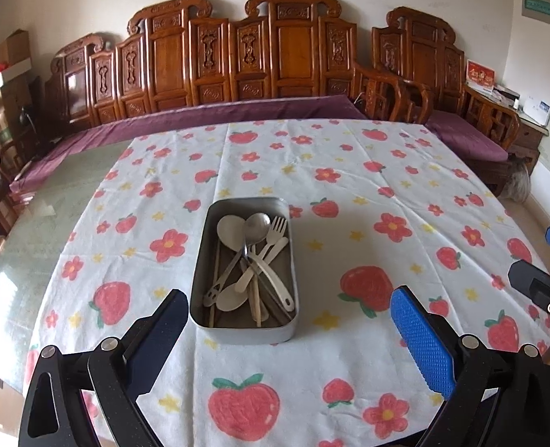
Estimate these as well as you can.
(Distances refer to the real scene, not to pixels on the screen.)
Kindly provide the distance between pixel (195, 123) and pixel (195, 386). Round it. 106 centimeters
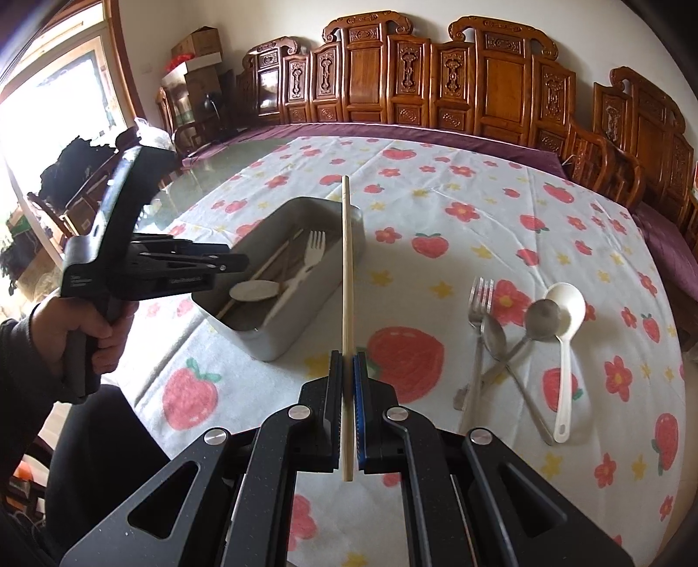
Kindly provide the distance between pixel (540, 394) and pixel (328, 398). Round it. 22 centimeters
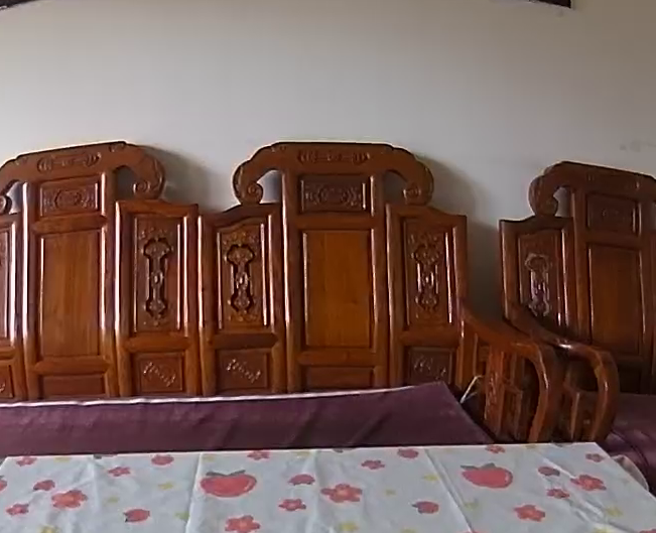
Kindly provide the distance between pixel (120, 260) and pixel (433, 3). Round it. 112 centimeters
